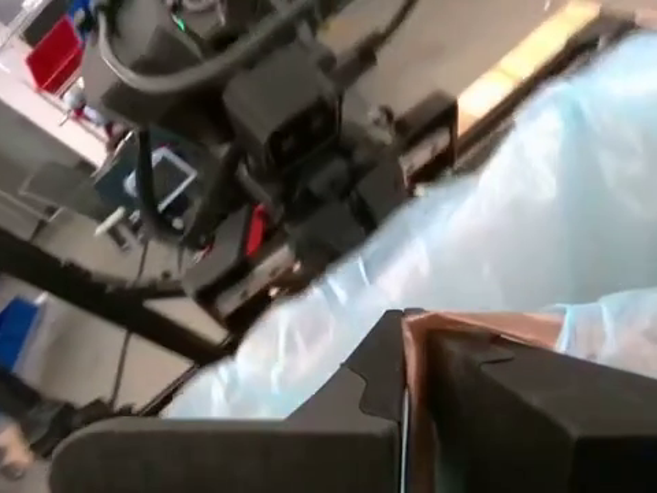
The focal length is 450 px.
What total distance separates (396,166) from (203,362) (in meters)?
0.539

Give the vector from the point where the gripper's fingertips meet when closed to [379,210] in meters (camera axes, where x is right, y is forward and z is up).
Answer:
(0.008, 0.112, 0.037)

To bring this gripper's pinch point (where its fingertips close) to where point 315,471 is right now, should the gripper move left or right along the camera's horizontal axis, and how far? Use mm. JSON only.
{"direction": "left", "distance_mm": 20}

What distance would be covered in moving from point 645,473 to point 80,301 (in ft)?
2.066

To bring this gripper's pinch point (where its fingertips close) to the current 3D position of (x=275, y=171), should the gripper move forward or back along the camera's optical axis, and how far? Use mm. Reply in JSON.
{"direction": "forward", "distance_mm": 115}

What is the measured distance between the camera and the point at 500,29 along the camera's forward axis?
7.190 ft

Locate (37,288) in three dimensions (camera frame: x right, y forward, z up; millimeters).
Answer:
(-340, 542, -49)

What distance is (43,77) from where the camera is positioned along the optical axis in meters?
3.595

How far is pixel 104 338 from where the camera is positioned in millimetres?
3351

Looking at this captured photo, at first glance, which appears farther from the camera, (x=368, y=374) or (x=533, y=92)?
(x=533, y=92)

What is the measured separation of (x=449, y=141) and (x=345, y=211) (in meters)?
0.094

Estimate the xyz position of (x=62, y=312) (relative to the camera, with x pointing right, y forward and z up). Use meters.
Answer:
(-2.489, 4.316, -0.625)

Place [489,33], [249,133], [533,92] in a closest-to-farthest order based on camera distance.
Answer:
[249,133]
[533,92]
[489,33]

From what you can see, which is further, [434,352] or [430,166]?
[430,166]

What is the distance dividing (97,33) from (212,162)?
0.271 ft

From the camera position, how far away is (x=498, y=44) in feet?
6.927

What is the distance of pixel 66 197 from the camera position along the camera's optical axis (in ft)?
9.252

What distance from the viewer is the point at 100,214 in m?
2.880

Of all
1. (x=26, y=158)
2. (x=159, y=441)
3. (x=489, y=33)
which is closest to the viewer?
(x=159, y=441)

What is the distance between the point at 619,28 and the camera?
0.527 m

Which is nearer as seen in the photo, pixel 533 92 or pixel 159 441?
pixel 159 441

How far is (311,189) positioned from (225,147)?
0.209 feet

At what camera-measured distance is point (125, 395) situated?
2.699m

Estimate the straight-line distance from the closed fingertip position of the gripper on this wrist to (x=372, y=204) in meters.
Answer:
0.119

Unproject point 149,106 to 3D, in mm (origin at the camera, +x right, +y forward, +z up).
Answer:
(-88, 226, 70)

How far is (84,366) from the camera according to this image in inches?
129.32

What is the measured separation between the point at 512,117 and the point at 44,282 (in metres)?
0.625
